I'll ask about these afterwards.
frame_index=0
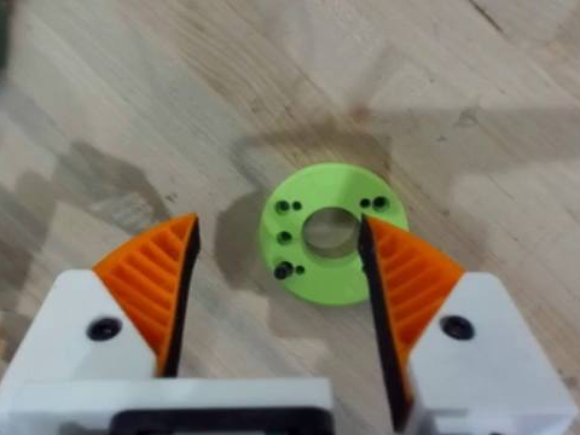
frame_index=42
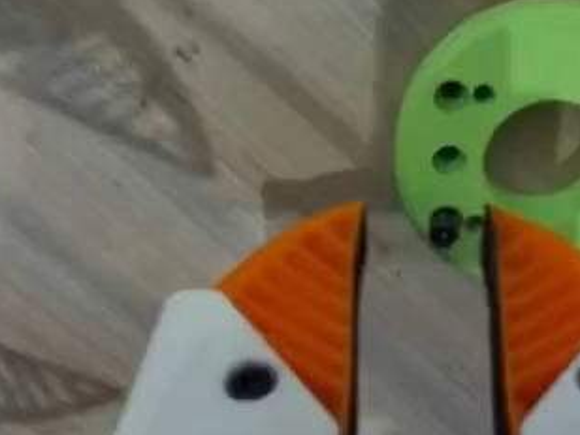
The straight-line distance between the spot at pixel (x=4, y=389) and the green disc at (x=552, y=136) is 21.9 cm.
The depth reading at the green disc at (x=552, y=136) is 20.1 cm.
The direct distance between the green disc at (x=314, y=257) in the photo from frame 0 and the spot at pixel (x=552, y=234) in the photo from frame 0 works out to 14.0 cm.
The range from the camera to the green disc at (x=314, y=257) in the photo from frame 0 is 28.0 cm.
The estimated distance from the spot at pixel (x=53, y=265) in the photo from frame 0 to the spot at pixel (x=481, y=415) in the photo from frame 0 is 30.3 cm.
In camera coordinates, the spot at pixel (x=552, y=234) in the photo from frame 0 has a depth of 26.7 cm.
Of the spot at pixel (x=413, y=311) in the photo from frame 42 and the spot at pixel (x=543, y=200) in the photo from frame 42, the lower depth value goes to the spot at pixel (x=543, y=200) in the photo from frame 42.
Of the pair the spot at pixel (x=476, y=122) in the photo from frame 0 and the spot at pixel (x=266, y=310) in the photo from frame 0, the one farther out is the spot at pixel (x=266, y=310) in the photo from frame 0.
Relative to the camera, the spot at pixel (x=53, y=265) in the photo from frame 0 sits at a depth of 31.4 cm.
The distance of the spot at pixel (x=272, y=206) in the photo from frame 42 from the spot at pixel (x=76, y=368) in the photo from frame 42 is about 10.1 cm.
